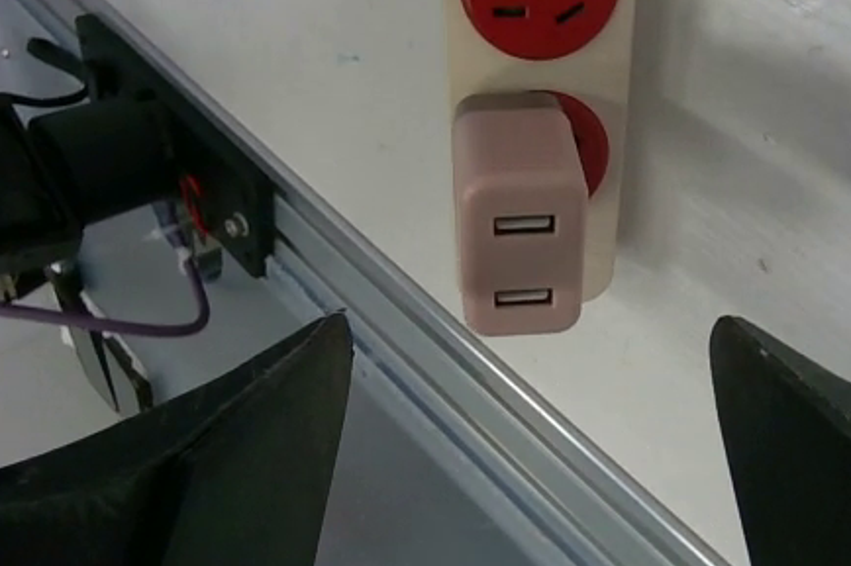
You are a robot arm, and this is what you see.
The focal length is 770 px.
> the plug at (518,175) how wide
Measure in cm.
2.7
> Need to know how long the plug at (518,175) is before moving on. Measure in cm.
5.8
> distance from camera to the plug at (518,175) (cm)?
15.7
